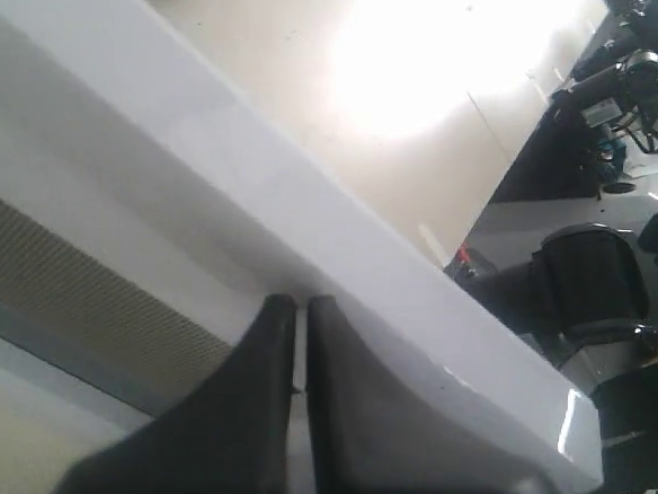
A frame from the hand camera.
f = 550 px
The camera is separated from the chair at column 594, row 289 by 46.8 cm.
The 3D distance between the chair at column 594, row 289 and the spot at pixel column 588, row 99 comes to 70.0 cm.
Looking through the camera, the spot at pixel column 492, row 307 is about 54.8 cm away.
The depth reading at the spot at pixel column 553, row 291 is 49.3 cm.
